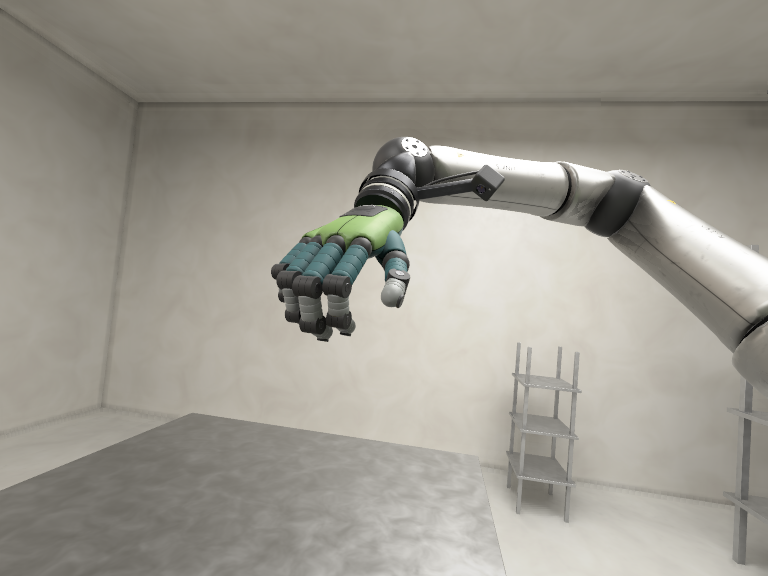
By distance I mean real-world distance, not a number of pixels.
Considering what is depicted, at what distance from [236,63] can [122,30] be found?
0.812 m

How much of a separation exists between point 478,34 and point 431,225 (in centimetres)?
144.0

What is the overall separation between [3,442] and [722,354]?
5590mm

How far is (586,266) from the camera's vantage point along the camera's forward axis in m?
3.104

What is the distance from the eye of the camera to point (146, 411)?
3.675 m

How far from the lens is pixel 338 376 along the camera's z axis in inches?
133.30

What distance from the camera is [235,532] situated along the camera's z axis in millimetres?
683

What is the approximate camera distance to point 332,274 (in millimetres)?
266

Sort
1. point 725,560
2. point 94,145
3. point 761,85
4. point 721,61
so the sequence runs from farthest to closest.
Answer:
1. point 94,145
2. point 761,85
3. point 721,61
4. point 725,560

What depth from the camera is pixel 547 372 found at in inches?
122.15

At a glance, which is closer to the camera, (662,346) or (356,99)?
(662,346)

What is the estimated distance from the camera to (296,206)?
11.653ft

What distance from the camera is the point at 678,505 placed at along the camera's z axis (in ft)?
9.048

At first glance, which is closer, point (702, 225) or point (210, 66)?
point (702, 225)

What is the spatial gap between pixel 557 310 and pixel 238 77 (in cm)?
346.0

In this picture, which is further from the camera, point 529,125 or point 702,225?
point 529,125

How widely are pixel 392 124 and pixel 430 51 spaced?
791 mm

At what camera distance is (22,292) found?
9.772ft

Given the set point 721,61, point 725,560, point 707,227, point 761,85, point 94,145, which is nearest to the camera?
point 707,227

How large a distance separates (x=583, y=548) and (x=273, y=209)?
3.497 meters

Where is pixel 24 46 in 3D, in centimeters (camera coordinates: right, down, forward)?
(-278.4, -187.0, 285.5)

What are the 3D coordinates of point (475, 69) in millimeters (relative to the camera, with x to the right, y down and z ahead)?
(719, -1717, 2896)

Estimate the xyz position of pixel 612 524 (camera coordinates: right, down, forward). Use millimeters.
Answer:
(1495, 1547, 2412)
